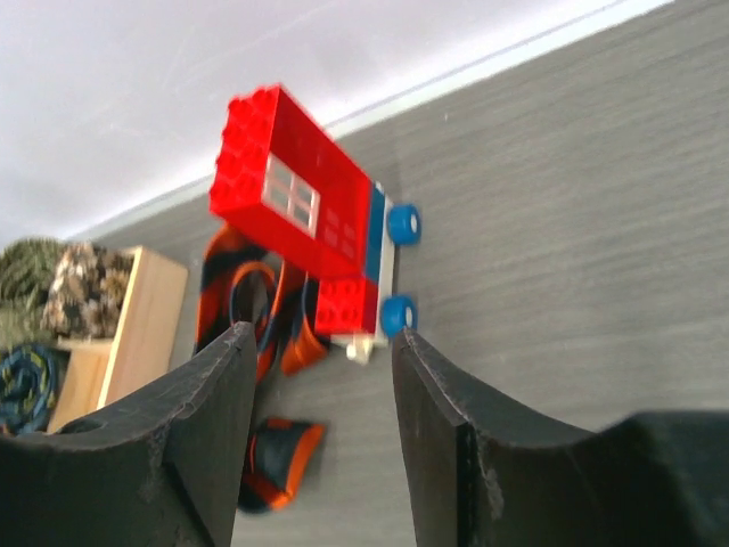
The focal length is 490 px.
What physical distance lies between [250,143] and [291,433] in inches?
7.11

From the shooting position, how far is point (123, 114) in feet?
1.31

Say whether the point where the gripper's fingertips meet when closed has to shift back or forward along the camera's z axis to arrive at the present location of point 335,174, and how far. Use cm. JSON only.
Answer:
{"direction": "forward", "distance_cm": 12.2}

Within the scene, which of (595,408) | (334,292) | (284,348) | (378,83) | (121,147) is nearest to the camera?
(595,408)

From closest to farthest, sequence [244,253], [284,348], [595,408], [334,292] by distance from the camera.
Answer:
[595,408] < [334,292] < [284,348] < [244,253]

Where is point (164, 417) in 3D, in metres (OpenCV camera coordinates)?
(-0.032, 0.023, 0.077)

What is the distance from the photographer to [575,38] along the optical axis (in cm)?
33.6

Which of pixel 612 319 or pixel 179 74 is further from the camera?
pixel 179 74

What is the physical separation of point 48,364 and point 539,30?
0.44 metres

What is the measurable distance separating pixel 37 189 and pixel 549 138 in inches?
18.88

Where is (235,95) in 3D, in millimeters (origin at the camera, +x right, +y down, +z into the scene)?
(-104, -143, 391)

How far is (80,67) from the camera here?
1.161 ft

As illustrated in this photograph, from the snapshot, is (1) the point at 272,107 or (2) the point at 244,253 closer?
(1) the point at 272,107

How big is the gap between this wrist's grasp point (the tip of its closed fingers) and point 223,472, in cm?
5.3

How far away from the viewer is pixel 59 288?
35.0cm

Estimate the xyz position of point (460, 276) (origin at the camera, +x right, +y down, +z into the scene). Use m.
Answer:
(0.060, 0.002, 0.313)

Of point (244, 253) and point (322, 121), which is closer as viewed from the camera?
point (244, 253)

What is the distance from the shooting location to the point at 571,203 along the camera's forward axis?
0.979ft

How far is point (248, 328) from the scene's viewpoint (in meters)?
0.15

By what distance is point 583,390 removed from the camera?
260 mm

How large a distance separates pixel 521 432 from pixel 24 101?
0.46m

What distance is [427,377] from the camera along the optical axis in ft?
0.33

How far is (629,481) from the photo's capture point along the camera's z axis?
0.04 metres

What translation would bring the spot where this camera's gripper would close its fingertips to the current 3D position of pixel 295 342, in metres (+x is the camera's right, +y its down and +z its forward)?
(-0.030, 0.023, 0.157)

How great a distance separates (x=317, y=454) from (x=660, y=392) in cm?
19.5

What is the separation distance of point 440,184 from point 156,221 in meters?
0.29

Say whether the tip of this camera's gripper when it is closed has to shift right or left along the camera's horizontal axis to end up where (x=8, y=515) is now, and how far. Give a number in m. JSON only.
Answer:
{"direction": "left", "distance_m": 0.017}
